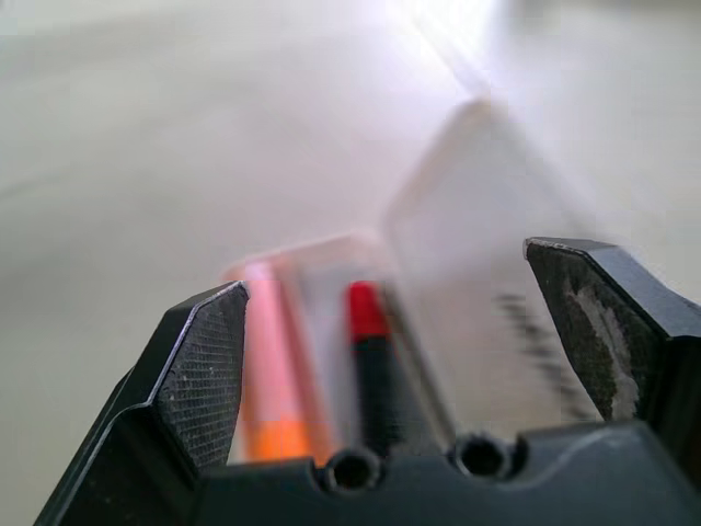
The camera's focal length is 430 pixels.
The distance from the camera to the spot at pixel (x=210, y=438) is 72 mm.
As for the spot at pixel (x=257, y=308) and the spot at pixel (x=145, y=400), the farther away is the spot at pixel (x=257, y=308).
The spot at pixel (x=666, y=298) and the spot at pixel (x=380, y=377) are 128 mm apart.
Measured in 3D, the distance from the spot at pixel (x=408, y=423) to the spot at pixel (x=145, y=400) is 134 mm.
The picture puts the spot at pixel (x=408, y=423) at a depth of 173 mm.
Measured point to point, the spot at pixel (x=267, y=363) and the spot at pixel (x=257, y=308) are 26 mm apart.
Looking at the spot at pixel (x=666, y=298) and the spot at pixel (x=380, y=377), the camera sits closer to the spot at pixel (x=666, y=298).
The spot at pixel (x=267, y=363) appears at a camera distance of 174 mm.
